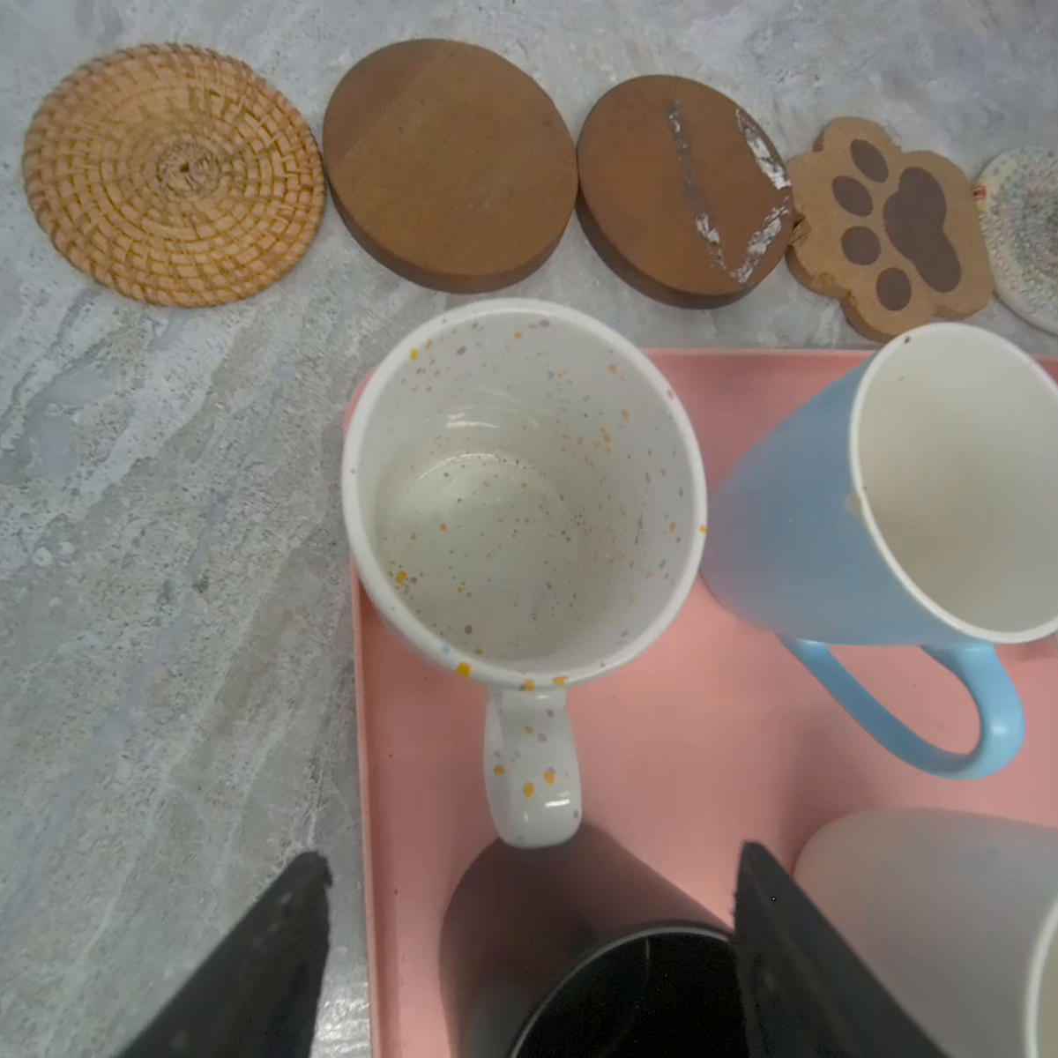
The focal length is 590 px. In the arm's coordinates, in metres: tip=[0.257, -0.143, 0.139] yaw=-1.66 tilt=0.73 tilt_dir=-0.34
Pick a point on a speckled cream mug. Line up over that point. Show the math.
Speckled cream mug: pixel (520, 460)
Spot straight below the gripper: (450, 772)
Gap right in the picture ≈ 0.023 m
Gap up in the picture ≈ 0.107 m
Picture right, in the arm's axes = (cos(yaw), sin(yaw)) = (cos(-1.66), sin(-1.66)) = (-0.089, -0.996)
Picture up, in the arm's axes = (-sin(yaw), cos(yaw)) = (0.996, -0.089)
Move = gap right × picture right + gap up × picture up = 0.023 × (-0.089, -0.996) + 0.107 × (0.996, -0.089) = (0.105, -0.032) m
New position = tip + move = (0.257, -0.143) + (0.105, -0.032) = (0.362, -0.175) m
Length of the move = √(0.105² + (-0.032)²) = 0.110 m
Lined up before moving (within 0.02 m)? 0.110 ≥ 0.02, so no
